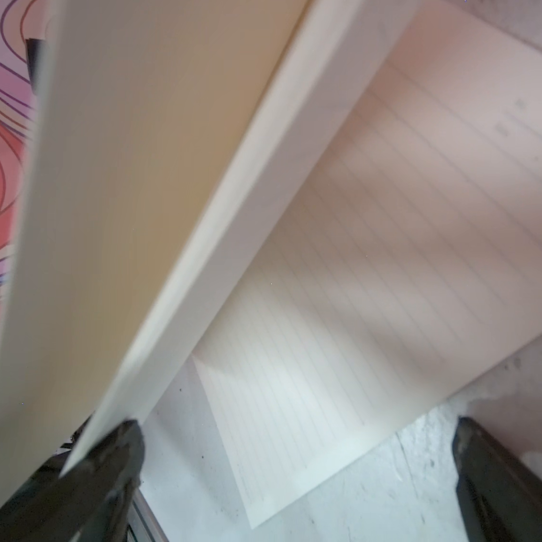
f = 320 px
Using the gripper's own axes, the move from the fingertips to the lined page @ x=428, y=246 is 4.1 cm right, 4.3 cm up and 3.4 cm forward.
